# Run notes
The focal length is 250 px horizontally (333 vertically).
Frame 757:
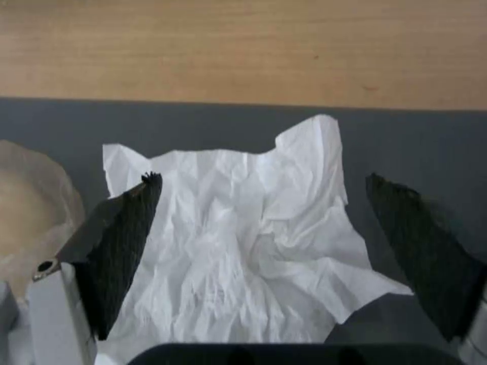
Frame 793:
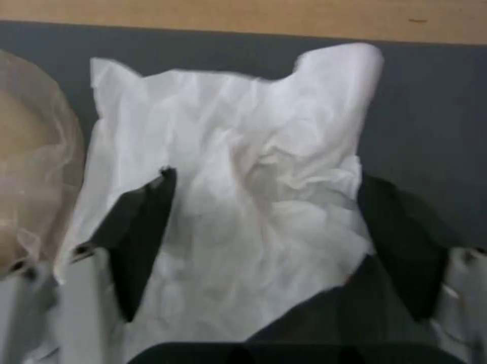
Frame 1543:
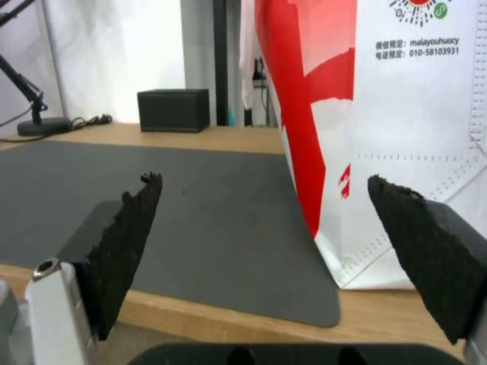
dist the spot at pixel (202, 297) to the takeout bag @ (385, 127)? ~19.4 cm
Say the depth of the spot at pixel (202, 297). ~23.1 cm
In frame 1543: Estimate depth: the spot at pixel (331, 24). ~19.4 cm
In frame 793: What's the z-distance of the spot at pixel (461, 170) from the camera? ~14.6 cm
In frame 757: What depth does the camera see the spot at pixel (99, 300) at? ~7.4 cm
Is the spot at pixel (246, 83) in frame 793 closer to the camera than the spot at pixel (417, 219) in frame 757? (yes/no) no
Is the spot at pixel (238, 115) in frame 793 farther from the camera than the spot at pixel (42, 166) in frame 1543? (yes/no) no
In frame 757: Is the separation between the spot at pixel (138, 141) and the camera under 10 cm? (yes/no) no
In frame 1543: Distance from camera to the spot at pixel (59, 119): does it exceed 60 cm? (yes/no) yes
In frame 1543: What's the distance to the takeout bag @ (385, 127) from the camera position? ~20.0 cm
